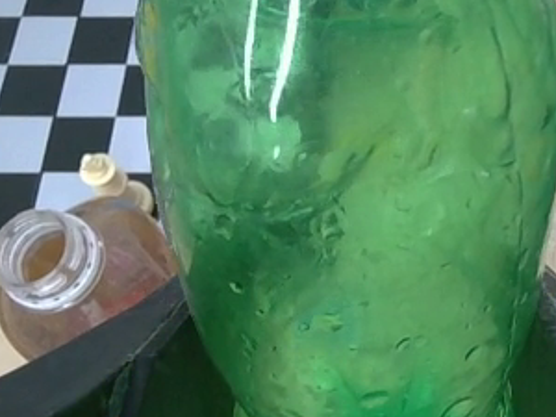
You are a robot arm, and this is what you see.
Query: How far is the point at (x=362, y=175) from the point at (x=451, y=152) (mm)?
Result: around 10mm
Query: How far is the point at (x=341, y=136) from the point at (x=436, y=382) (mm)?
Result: around 40mm
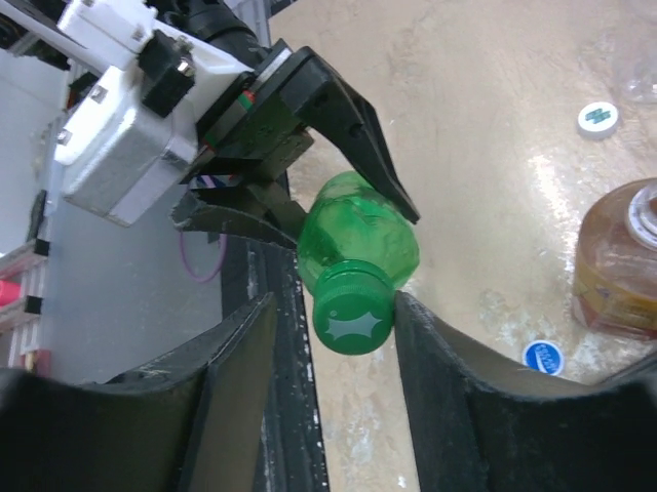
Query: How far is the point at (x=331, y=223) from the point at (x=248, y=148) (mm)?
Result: around 53mm
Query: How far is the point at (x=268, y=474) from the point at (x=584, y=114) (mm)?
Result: around 443mm
